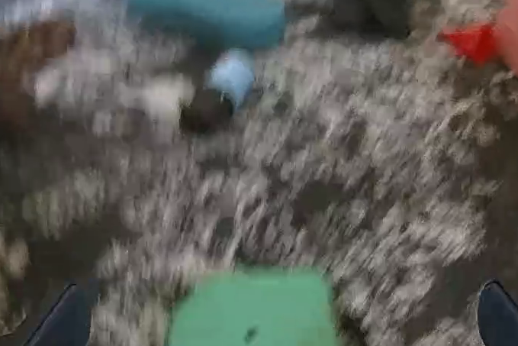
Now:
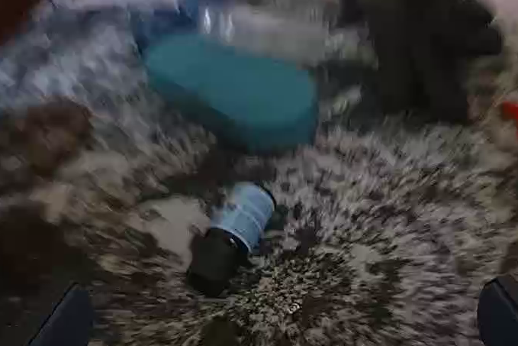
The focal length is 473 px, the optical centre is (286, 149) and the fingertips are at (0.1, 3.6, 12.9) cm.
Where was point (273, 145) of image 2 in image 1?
[247, 45]
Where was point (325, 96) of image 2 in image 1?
[289, 19]
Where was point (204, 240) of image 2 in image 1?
[192, 103]
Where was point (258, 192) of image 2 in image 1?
[240, 66]
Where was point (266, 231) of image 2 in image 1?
[249, 94]
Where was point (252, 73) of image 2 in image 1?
out of view
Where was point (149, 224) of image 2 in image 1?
[138, 97]
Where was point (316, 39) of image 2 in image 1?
out of view
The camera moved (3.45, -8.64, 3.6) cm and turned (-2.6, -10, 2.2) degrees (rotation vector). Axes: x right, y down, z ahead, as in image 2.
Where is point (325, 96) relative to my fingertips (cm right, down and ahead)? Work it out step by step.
Match in image 1: (289, 19)
Lens distortion: small
Corrected for the turn = (289, 19) rotated by (2.6, 10, -2.2) degrees = (367, -8)
Parallax in y = -8 - 96 = -104 px
Pixels from centre = -8 - 149 = -157 px
Depth = (focal length · move down - pixels from centre · move ahead) / parallax = (473 · (-8.64) - (-157) · 3.6) / (-104) = (-4086.72 - (-565.2)) / (-104) = -3521.52 / (-104) = 33.9 cm
Right of the camera = (x - centre x) · depth / focal length = (325 - 286) · 33.9 / 473 = 2.8 cm
Down from the camera = (y - centre y) · depth / focal length = (96 - 149) · 33.9 / 473 = -3.8 cm
From the fingertips = (right, down, depth) - fingertips = (2.8, -3.8, 33.9) - (0.1, 3.6, 12.9) = (2.7, -7.4, 21.0) cm
Is that point where the fingertips would close? no
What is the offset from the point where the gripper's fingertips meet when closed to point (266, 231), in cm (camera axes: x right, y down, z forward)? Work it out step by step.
Match in image 1: (249, 94)
Lens distortion: small
Corrected for the turn = (249, 94) rotated by (2.6, 10, -2.2) degrees = (329, 72)
Parallax in y = 72 - 231 = -159 px
Pixels from centre = 72 - 149 = -77 px
Depth = (focal length · move down - pixels from centre · move ahead) / parallax = (473 · (-8.64) - (-77) · 3.6) / (-159) = (-4086.72 - (-277.2)) / (-159) = -3809.52 / (-159) = 24.0 cm
Right of the camera = (x - centre x) · depth / focal length = (266 - 286) · 24.0 / 473 = -1.0 cm
Down from the camera = (y - centre y) · depth / focal length = (231 - 149) · 24.0 / 473 = 4.2 cm
From the fingertips = (right, down, depth) - fingertips = (-1.0, 4.2, 24.0) - (0.1, 3.6, 12.9) = (-1.1, 0.6, 11.1) cm
Is that point where the fingertips would close? no
